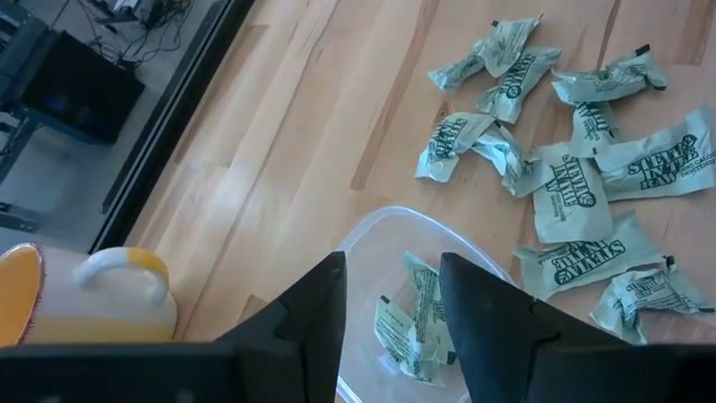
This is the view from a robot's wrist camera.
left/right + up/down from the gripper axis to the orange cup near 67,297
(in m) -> 0.18 meters left, 0.07 meters down
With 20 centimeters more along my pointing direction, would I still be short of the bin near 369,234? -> no
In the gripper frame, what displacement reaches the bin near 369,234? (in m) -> 0.01 meters left, 0.04 meters down, 0.12 meters forward
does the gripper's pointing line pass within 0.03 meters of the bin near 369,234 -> no
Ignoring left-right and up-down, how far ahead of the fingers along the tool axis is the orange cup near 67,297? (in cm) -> 8 centimeters
